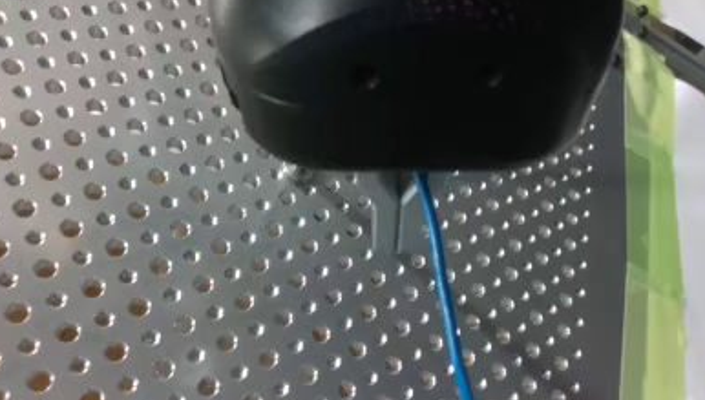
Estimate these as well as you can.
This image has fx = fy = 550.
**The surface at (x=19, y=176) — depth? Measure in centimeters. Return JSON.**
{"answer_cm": 24.2}

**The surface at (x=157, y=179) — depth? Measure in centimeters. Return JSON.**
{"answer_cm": 26.7}

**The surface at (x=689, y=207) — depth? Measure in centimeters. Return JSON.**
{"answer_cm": 42.5}

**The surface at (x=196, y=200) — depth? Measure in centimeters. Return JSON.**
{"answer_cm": 27.0}

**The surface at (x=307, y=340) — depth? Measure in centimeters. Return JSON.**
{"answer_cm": 26.1}

